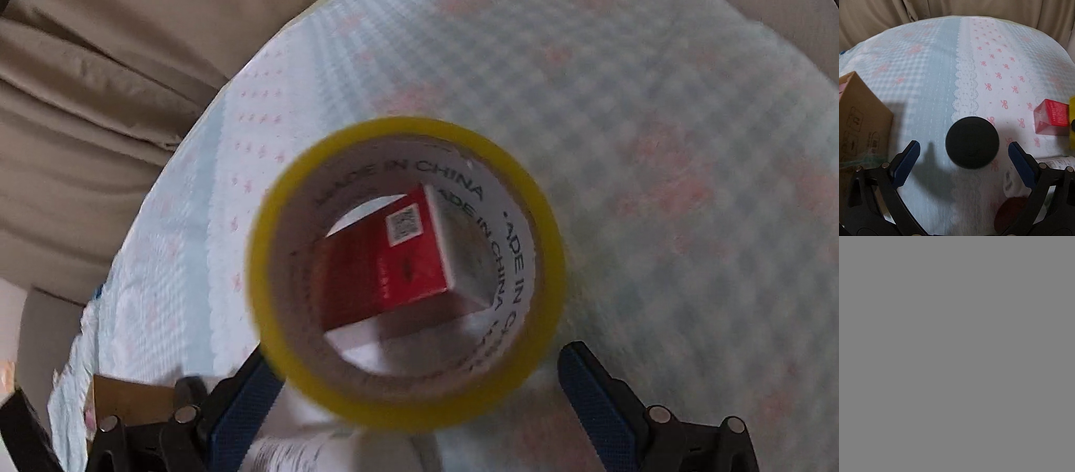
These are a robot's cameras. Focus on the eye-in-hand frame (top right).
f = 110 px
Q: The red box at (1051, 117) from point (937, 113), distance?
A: Somewhere around 173 mm.
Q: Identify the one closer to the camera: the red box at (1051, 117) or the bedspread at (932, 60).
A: The red box is in front.
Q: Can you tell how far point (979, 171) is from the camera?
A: The depth is 133 mm.
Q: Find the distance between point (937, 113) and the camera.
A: 173 mm.
